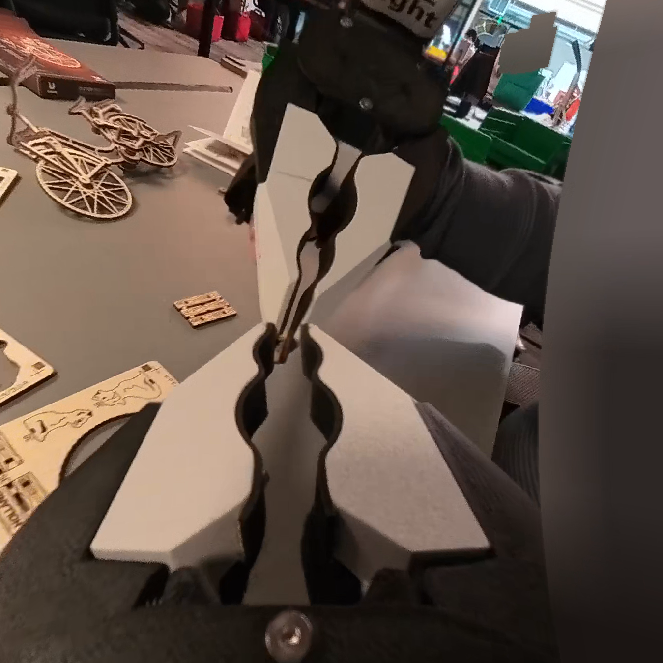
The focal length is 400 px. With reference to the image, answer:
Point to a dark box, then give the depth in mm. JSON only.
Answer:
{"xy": [26, 54], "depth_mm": 443}

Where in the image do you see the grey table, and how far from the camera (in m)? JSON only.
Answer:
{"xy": [128, 263], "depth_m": 0.271}

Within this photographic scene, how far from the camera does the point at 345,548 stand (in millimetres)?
69

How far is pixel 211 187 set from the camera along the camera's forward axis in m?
0.411

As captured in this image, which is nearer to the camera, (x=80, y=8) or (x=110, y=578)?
(x=110, y=578)

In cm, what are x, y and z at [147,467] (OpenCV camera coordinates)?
(-3.7, 2.7, 7.3)

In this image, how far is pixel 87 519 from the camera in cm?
6.2

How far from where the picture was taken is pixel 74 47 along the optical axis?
23.52 inches

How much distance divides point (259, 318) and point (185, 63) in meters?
0.720

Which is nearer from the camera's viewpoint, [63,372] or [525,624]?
[525,624]

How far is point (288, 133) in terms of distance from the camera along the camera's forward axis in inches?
6.77

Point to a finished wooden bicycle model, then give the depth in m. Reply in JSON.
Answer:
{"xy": [82, 171], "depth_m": 0.304}

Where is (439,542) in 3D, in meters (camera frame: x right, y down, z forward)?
(0.017, 0.035, 0.064)

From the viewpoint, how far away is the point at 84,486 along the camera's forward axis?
2.66 inches

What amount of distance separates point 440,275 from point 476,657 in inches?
17.11

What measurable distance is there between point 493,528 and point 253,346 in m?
0.076

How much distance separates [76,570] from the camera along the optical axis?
0.177ft

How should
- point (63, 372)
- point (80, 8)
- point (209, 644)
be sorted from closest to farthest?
1. point (209, 644)
2. point (63, 372)
3. point (80, 8)

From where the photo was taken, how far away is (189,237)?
0.328 metres

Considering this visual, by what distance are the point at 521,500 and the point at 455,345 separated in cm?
29.2
